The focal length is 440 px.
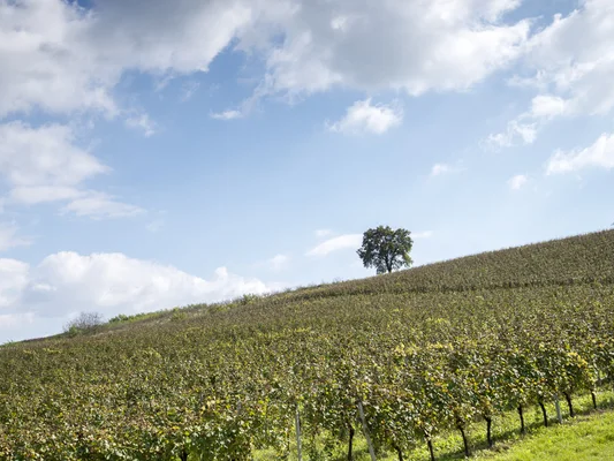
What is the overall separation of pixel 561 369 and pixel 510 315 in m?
14.0

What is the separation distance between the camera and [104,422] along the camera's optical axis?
37.2ft

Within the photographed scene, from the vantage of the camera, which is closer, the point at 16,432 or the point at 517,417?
the point at 16,432

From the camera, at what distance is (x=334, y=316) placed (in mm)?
36463

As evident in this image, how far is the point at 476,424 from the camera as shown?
50.2 feet

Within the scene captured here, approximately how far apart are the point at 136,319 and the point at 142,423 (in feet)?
204

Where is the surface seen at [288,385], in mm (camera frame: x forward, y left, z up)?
(14377, 612, -5130)

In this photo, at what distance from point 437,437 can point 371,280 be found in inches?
1795

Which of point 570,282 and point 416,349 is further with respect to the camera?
point 570,282

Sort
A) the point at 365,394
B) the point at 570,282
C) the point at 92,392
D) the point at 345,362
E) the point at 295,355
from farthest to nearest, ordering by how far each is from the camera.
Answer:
the point at 570,282
the point at 295,355
the point at 92,392
the point at 345,362
the point at 365,394

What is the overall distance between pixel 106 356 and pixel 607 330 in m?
31.1

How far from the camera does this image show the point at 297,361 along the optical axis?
67.5 ft

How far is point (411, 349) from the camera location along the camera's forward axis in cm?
1746

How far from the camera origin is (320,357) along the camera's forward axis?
20141 mm

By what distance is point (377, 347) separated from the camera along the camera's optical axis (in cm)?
2180

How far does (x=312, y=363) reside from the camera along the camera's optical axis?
62.9 ft

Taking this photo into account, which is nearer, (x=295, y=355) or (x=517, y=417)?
(x=517, y=417)

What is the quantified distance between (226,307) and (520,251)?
1551 inches

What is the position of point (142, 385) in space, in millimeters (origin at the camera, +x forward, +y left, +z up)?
(18914, 7220, -6801)

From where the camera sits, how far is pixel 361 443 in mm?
14736

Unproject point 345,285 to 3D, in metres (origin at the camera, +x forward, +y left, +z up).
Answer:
(60.72, -5.27, -7.65)

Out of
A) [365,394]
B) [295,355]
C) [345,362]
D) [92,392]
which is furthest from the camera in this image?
[295,355]

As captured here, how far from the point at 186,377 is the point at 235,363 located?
2489 millimetres
